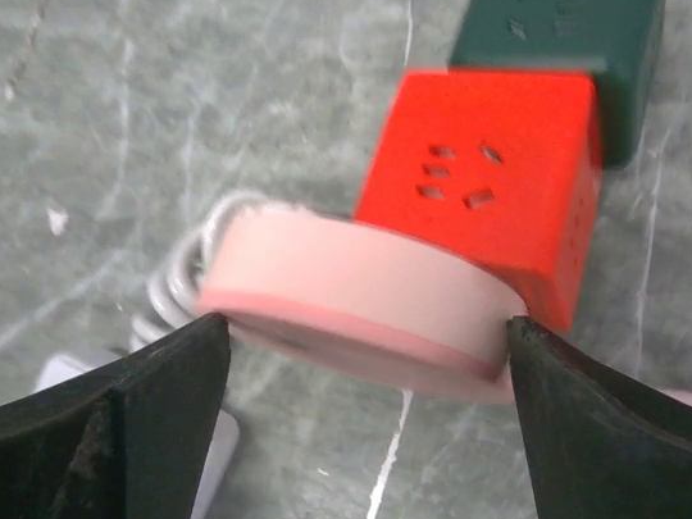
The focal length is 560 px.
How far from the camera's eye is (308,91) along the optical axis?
9.60 inches

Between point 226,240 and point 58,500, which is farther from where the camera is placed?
point 226,240

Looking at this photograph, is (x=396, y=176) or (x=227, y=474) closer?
(x=396, y=176)

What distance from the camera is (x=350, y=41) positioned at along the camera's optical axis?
24.1 centimetres

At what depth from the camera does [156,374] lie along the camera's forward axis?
0.106 meters

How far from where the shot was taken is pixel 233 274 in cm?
14.8

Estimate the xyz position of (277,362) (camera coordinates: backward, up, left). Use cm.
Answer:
(-24.0, -4.4, 2.9)

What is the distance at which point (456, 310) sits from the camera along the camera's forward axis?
0.447 ft

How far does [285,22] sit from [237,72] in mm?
31

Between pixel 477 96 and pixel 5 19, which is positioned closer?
pixel 477 96

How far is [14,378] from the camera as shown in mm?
268

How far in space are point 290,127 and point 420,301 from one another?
0.136m

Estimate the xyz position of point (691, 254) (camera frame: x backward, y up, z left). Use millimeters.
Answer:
(-204, 2, -134)

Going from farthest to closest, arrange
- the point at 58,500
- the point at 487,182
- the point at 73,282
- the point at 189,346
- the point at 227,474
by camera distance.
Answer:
the point at 73,282 > the point at 227,474 > the point at 487,182 > the point at 189,346 > the point at 58,500

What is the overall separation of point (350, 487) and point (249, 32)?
202mm

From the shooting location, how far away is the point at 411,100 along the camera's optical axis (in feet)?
0.542

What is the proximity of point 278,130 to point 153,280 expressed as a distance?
8.6cm

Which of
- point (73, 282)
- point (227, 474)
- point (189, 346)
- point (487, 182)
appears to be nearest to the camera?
point (189, 346)

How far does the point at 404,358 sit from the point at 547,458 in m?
0.044

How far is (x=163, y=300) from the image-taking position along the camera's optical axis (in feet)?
0.813

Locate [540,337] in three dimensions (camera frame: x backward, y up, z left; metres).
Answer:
(-0.120, -0.017, -0.043)

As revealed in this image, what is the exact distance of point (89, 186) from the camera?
0.265 m

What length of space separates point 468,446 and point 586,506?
13.7 cm
